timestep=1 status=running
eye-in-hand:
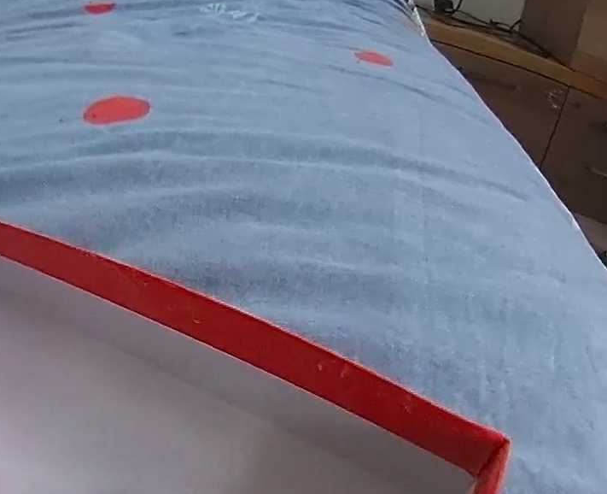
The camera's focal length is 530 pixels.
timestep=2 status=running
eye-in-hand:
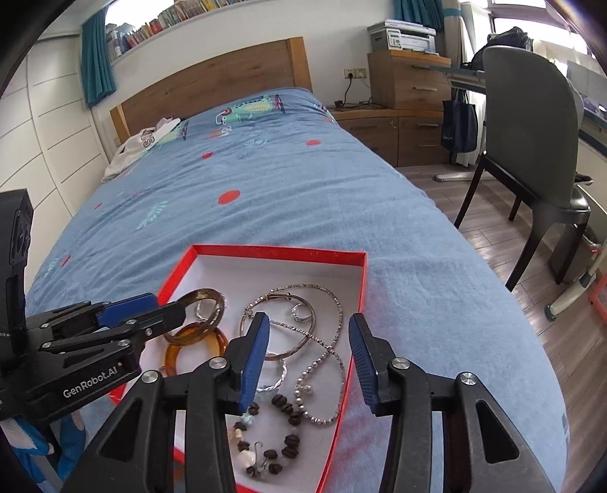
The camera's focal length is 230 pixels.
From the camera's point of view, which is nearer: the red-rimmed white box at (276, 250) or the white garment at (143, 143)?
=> red-rimmed white box
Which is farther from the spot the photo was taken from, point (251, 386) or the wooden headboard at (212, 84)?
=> wooden headboard at (212, 84)
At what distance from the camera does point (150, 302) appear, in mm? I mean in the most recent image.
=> 161
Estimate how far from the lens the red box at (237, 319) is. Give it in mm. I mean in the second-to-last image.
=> 133
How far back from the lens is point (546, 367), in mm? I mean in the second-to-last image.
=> 194
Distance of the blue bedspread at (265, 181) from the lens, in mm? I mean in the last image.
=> 423
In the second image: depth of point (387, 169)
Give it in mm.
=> 429
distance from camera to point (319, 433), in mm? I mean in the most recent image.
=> 131
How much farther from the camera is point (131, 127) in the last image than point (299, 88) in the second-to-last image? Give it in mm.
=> 815
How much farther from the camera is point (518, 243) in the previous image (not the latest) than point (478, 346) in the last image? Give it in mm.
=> 117
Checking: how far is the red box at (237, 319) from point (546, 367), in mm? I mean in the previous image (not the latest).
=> 134
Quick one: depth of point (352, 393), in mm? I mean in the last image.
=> 148
